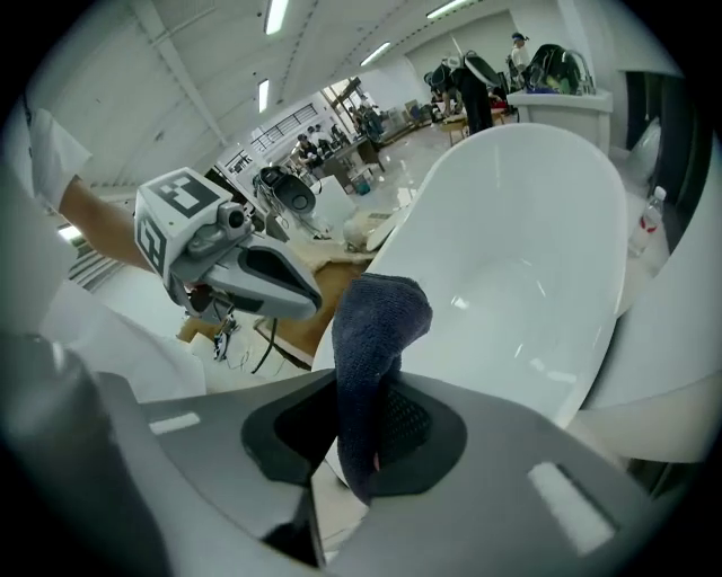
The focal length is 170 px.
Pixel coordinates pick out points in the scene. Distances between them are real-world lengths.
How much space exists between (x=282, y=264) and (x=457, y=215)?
0.770 meters

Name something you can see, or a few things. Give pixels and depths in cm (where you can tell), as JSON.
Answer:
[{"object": "cloth", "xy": [373, 337], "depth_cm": 8.7}, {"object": "bottle", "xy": [645, 231]}]

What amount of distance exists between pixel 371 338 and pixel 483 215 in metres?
0.900

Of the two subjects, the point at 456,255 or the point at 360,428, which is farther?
the point at 456,255

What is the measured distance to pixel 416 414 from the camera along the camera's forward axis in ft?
0.200

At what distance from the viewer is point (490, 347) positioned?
56.5 cm

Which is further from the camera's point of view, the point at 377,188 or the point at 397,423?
the point at 377,188

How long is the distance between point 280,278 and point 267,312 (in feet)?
0.139

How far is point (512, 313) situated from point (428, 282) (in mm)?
397

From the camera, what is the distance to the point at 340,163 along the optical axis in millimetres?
2475

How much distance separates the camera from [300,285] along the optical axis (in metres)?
0.168

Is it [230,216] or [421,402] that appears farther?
[230,216]

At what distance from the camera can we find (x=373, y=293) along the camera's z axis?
0.096m

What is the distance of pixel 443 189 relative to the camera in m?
0.613

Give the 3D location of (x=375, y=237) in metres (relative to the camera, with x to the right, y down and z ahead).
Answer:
(0.067, -0.215, 0.738)

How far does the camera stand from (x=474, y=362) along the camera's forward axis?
22.63 inches

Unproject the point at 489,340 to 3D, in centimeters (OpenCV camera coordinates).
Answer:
(52.9, 22.7, 58.4)

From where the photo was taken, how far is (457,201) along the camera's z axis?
0.646 metres
